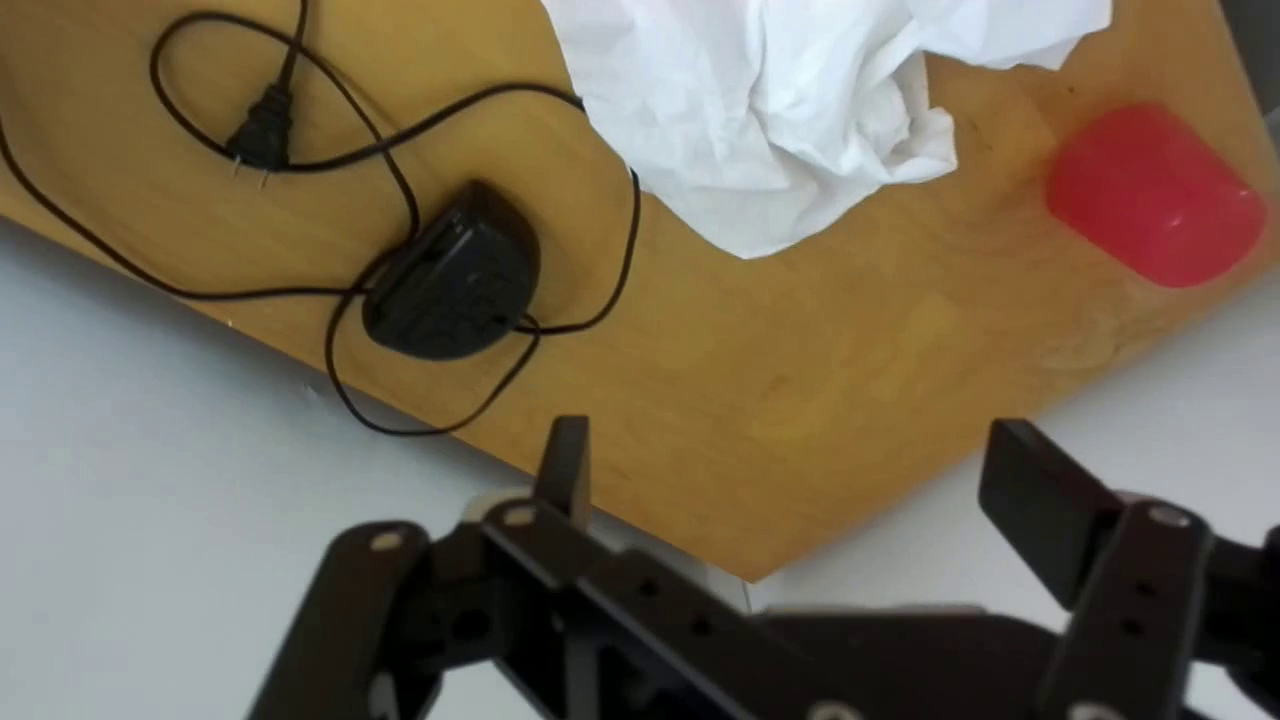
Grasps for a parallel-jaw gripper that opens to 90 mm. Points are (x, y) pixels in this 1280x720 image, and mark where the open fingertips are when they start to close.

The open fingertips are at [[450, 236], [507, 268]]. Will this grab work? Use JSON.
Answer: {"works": false, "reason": "too_narrow"}

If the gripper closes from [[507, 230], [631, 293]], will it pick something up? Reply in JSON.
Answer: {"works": false, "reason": "finger_hits_object"}

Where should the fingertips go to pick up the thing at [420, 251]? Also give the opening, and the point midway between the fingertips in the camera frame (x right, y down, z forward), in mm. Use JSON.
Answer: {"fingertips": [[406, 209], [545, 291]], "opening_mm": 86, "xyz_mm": [-88, -59, 393]}

